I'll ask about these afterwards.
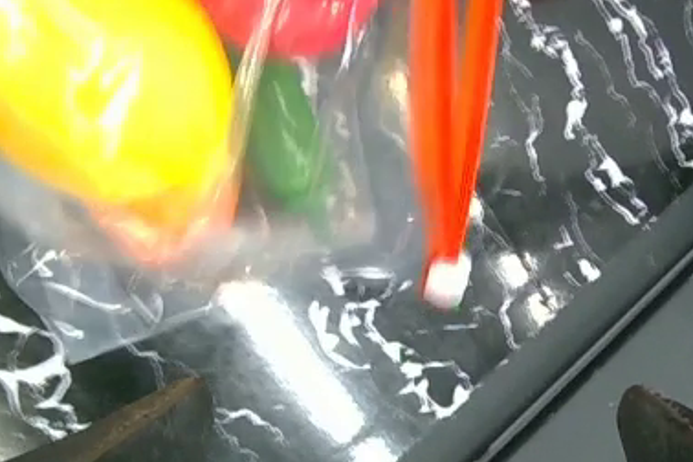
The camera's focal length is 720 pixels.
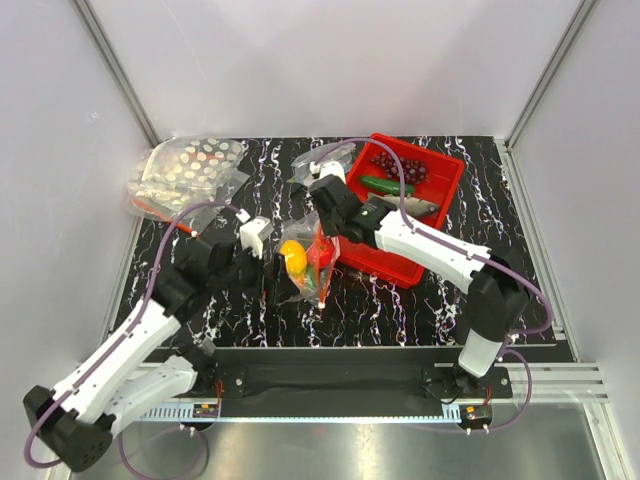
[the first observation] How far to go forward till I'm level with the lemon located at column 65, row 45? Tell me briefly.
The lemon located at column 65, row 45: 8.2 centimetres.
